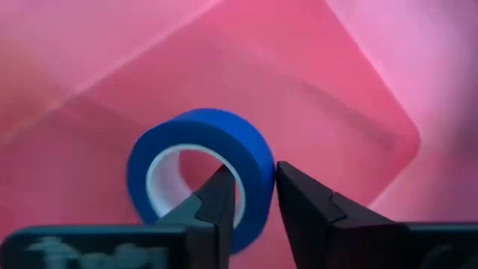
For the TCP to reach the blue tape roll at (199, 175), what translation is needed in the TCP frame?
A) right 33 millimeters / down 18 millimeters / forward 29 millimeters
B) left 33 millimeters / down 18 millimeters / forward 29 millimeters
Answer: B
